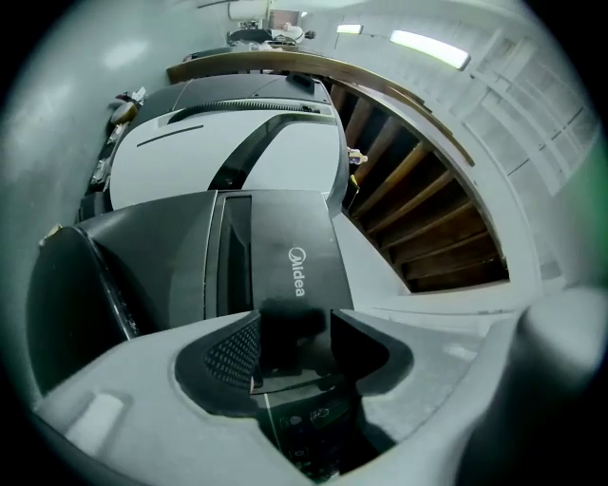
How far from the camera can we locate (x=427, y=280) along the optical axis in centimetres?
144.7

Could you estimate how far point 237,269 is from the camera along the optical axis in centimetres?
12.0

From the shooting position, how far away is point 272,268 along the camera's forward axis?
12.1 centimetres

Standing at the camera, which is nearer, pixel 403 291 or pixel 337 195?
pixel 337 195

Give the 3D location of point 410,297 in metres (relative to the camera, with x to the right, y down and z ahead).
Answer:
(1.377, 0.728, 1.496)

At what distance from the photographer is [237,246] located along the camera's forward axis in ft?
0.413

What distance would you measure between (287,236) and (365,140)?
1484 mm

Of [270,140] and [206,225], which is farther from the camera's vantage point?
[270,140]

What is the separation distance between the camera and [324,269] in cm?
12.9

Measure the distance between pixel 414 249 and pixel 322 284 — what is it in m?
1.741

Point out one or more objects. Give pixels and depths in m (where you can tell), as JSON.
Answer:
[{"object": "white machine", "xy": [238, 151], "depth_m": 0.326}, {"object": "detergent drawer", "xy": [286, 331]}]

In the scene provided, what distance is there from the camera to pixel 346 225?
1834mm

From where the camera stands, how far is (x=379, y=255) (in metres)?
1.764

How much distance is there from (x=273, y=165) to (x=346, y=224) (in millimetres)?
1612

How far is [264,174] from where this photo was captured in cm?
36.2

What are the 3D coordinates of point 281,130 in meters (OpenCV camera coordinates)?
(-0.061, -0.328, 0.364)

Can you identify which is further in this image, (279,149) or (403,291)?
(403,291)

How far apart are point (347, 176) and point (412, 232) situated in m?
1.219
